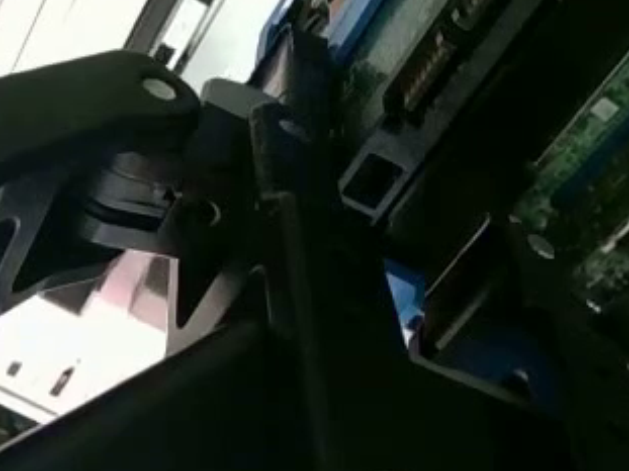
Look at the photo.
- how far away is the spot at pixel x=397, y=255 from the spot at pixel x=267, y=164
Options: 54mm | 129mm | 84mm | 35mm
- 35mm
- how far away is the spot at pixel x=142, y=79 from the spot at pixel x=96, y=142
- 17mm
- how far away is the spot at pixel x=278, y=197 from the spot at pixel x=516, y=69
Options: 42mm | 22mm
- 42mm
